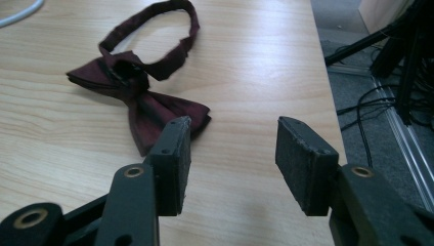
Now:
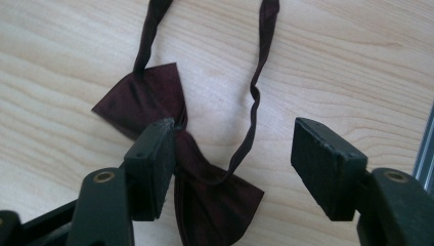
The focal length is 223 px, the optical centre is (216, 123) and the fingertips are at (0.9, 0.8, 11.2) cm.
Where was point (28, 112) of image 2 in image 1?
[12, 96]
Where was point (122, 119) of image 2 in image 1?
[91, 80]
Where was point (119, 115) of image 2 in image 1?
[88, 78]
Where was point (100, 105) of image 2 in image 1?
[74, 71]
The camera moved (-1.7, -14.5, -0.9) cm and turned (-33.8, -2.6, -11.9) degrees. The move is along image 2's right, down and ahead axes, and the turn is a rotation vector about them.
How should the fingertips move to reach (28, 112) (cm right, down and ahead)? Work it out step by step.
In image 1: (12, 96)
Lens distortion: small
With the camera's turn undone = (12, 96) rotated by (33.8, 2.6, 11.9) degrees = (-14, -126)
Parallax in y = -126 - 112 = -238 px
Pixels from centre = -126 - 123 = -249 px
Depth = (focal length * move down - pixels from centre * move ahead) / parallax = (223 * (-14.5) - (-249) * (-0.9)) / (-238) = (-3233.5 - 224.1) / (-238) = -3457.6 / (-238) = 14.5 cm
Right of the camera: about -12.4 cm
Down from the camera: about -0.7 cm
Offset = (right, down, depth) - fingertips = (-12.4, -0.7, 14.5) - (0.9, 0.8, 11.2) = (-13.3, -1.5, 3.3) cm
Between the fingers? no
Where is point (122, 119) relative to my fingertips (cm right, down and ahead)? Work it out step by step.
In image 1: (91, 80)
Lens distortion: small
With the camera's turn undone = (91, 80) rotated by (33.8, 2.6, 11.9) degrees = (87, -133)
Parallax in y = -133 - 119 = -252 px
Pixels from centre = -133 - 123 = -256 px
Depth = (focal length * move down - pixels from centre * move ahead) / parallax = (223 * (-14.5) - (-256) * (-0.9)) / (-252) = (-3233.5 - 230.4) / (-252) = -3463.9 / (-252) = 13.7 cm
Right of the camera = (x - centre x) * depth / focal length = (122 - 216) * 13.7 / 223 = -5.8 cm
Down from the camera = (y - centre y) * depth / focal length = (119 - 123) * 13.7 / 223 = -0.2 cm
Offset = (right, down, depth) - fingertips = (-5.8, -0.2, 13.7) - (0.9, 0.8, 11.2) = (-6.7, -1.0, 2.5) cm
Between the fingers? no
